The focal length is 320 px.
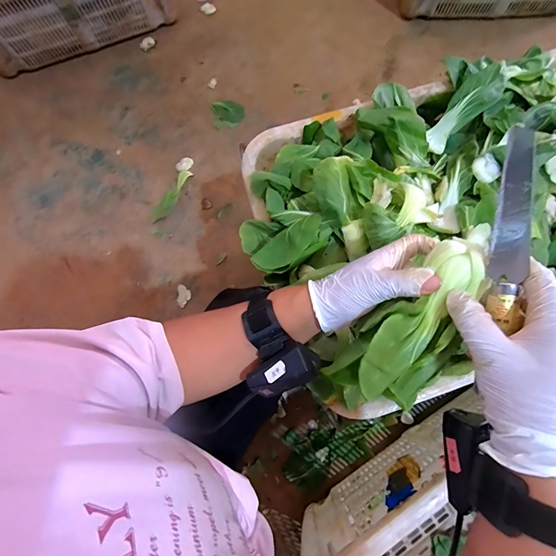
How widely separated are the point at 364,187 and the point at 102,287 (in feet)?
2.40

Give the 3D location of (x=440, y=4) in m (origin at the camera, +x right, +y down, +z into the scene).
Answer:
(0.506, -0.851, 0.991)

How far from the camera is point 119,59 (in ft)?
3.58

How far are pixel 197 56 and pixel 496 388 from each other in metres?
1.23

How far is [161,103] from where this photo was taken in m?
1.00

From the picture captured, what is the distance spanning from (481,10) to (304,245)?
1.16 metres

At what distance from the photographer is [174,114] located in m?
1.00

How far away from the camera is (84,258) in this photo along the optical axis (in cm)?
86.1

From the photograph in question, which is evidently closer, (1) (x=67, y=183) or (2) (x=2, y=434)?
(2) (x=2, y=434)

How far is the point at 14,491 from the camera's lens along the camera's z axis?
167 mm

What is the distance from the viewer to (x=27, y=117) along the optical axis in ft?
3.19

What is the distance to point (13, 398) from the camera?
0.633ft

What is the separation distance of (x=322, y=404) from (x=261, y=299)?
186mm

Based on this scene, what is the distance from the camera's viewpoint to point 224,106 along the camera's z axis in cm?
98.4

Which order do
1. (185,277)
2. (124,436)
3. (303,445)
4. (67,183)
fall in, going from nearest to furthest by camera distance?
(124,436)
(303,445)
(185,277)
(67,183)

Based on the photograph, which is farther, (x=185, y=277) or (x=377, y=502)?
(x=185, y=277)

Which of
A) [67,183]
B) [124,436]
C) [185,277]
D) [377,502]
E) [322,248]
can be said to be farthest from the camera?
[67,183]

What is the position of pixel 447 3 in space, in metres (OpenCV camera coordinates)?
(0.526, -0.853, 0.988)

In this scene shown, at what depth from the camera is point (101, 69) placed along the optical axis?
3.557 ft

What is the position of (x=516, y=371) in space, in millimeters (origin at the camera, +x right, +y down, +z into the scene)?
(152, 60, 204)

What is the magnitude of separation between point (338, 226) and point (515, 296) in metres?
0.23

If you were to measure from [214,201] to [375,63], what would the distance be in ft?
2.24

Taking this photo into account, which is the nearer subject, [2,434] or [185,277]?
[2,434]
